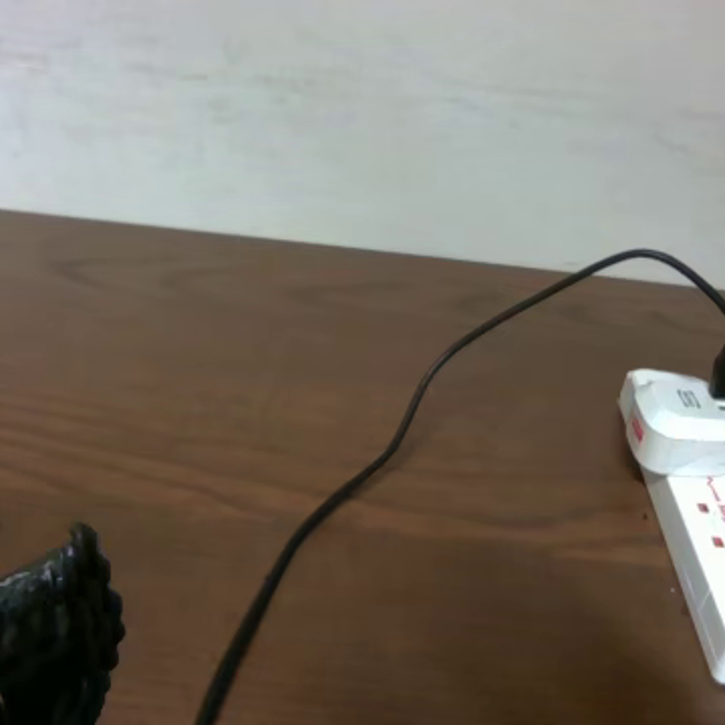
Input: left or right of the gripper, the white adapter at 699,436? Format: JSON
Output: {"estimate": "right"}
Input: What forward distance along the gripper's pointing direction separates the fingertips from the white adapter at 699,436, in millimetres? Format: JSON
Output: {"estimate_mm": 209}
